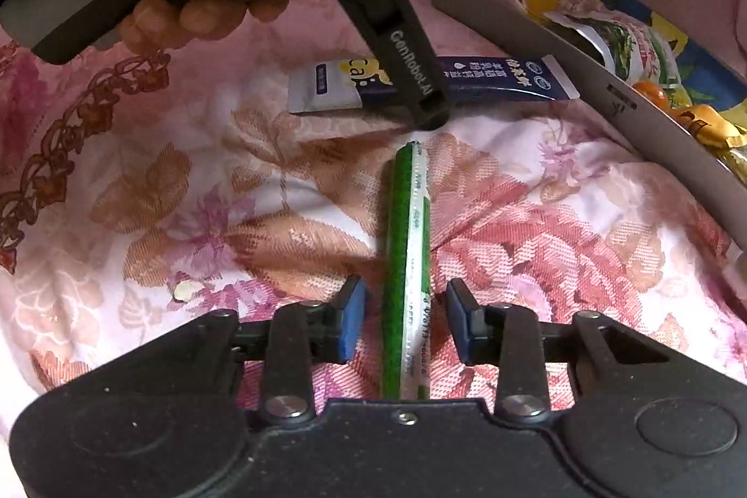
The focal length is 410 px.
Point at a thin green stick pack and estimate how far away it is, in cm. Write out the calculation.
Pixel: (408, 268)
Endpoints: (386, 270), (430, 270)
Size in the image = 430 − 386 = 44 px
True size ≈ 1.7 cm
Distance = focal length × true size ÷ size in the image = 410 × 1.7 ÷ 44 = 15.8 cm
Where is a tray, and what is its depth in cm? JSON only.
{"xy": [617, 100], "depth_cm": 23.6}
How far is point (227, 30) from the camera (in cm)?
14.3
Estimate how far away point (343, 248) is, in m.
0.17
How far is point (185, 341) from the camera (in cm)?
7.4
